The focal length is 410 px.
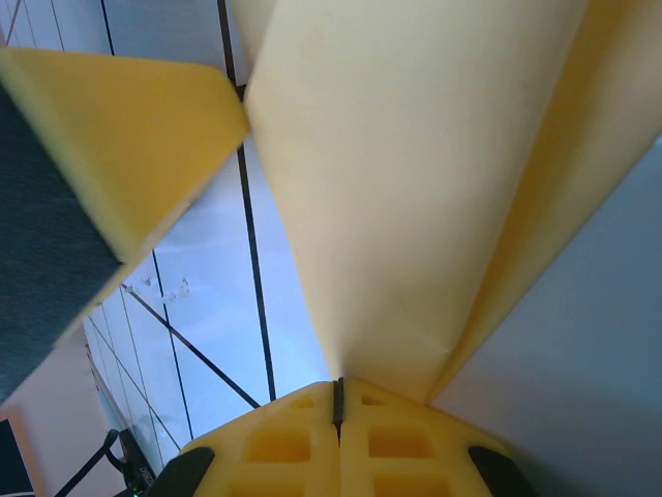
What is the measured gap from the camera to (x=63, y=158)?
6.3 cm

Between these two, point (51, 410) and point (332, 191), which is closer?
point (332, 191)

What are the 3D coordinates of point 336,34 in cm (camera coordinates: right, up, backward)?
(0.1, 3.7, -6.8)

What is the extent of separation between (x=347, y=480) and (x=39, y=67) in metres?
0.07

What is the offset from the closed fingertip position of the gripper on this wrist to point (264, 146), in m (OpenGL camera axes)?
(-0.017, 0.059, -0.002)

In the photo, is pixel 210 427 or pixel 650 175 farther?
pixel 210 427

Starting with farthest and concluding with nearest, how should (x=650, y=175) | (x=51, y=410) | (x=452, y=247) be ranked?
(x=51, y=410)
(x=452, y=247)
(x=650, y=175)

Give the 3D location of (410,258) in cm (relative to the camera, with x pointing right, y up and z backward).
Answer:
(1.4, -0.1, -7.1)

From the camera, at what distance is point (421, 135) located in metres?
0.06

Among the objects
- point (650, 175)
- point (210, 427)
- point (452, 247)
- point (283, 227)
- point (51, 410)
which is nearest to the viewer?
point (650, 175)

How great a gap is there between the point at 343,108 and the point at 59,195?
4.9 cm

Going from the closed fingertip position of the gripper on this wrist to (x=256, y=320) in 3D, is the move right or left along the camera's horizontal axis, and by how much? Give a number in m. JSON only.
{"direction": "left", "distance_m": 0.025}

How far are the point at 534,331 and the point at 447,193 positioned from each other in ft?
0.08

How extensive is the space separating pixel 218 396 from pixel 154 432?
194mm

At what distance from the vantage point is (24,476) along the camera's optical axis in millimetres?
592

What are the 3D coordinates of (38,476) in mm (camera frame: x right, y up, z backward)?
(-436, -334, -605)

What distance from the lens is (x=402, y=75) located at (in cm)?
6.1

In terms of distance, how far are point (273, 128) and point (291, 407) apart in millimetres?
58

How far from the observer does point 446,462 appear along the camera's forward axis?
0.06 metres

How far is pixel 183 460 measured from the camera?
6.1 centimetres

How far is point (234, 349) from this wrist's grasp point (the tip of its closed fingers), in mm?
63

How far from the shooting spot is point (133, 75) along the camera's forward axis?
7.0 cm

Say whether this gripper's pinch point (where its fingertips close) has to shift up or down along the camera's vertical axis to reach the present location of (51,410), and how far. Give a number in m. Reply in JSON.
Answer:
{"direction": "down", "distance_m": 0.196}

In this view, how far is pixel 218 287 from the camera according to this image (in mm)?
142

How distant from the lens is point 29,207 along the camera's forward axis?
0.06 meters

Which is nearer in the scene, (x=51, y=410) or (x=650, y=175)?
(x=650, y=175)
